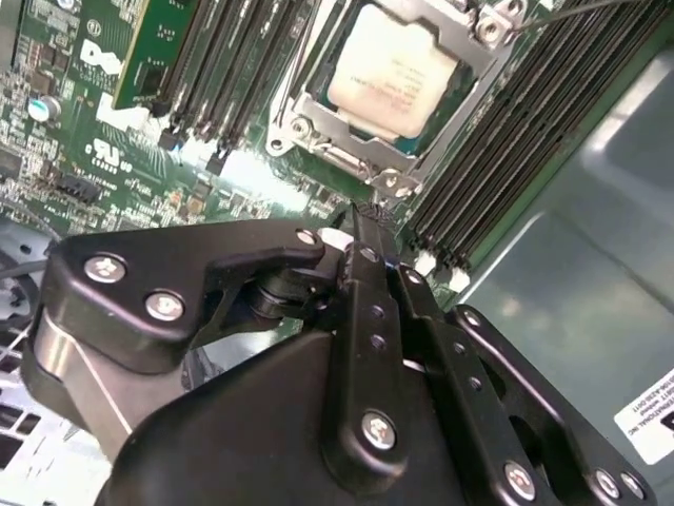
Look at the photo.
Tell me how far into the scene the spot at pixel 194,148 sits, measured from the camera. No need to be exact. Say it as you would aloud.
Seven inches.
i need the depth for the spot at pixel 270,32
No need to be exact. Say it as you would aloud.
Six inches.
Let me know the depth of the spot at pixel 240,215. No need to be exact. Say it as you would aloud.
Eight inches.
how far between the spot at pixel 240,215 and the spot at pixel 115,319
No need to be exact. Say it as you would aloud.
Six inches.
Can you tell how far the spot at pixel 244,313 is from the camera? No need to be exact. Say it as you would aloud.
Four inches.
Please tell me the depth of the spot at pixel 423,59 as seen from the camera. No need to be exact. Say it as you would aloud.
Six inches.
Now find how far the spot at pixel 194,148 is from the spot at pixel 423,59. No need to be exact. Say it as you would aloud.
Four inches.
Checking: how far is the spot at pixel 270,32 from the spot at pixel 93,390? No need to be exact. Say it as you would aloud.
Six inches.
